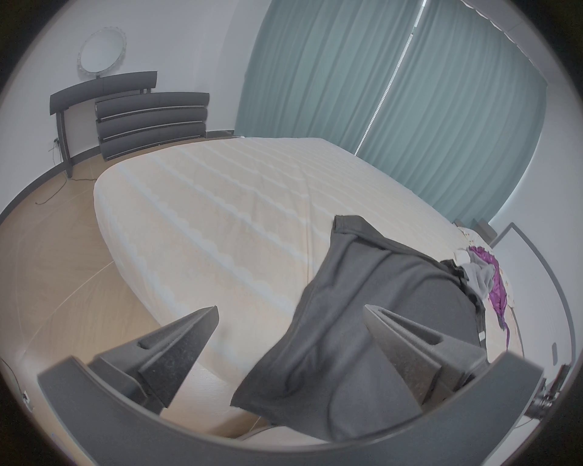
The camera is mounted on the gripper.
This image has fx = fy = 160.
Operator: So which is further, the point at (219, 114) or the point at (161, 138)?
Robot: It would be the point at (219, 114).
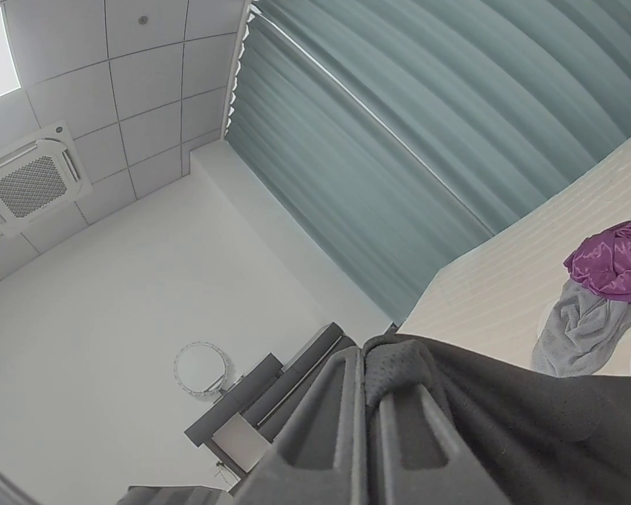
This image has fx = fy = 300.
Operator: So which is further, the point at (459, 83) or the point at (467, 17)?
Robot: It would be the point at (459, 83).
